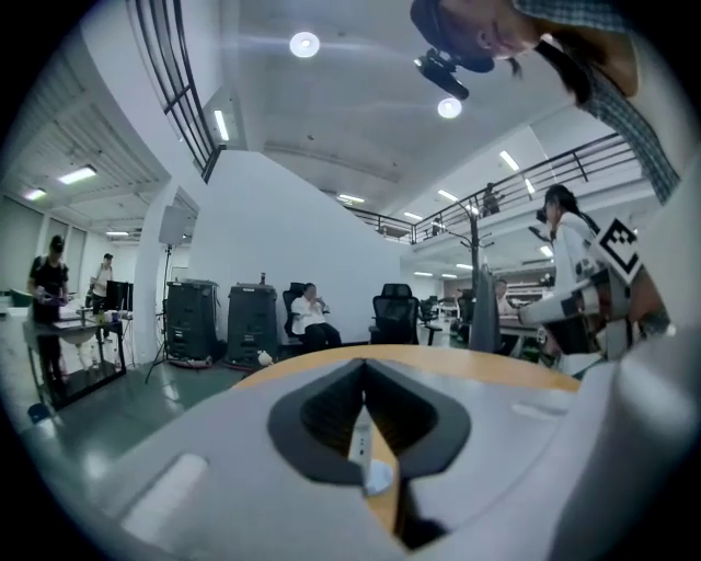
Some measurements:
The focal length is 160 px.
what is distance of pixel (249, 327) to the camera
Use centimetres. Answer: approximately 153.9 cm
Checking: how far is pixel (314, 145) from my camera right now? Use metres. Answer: approximately 3.566 m
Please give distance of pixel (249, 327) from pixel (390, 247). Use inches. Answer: approximately 102.0 in
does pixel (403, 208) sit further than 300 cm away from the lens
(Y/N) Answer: Y
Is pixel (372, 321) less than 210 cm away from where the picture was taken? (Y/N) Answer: N
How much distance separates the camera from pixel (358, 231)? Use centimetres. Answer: approximately 278.5 cm
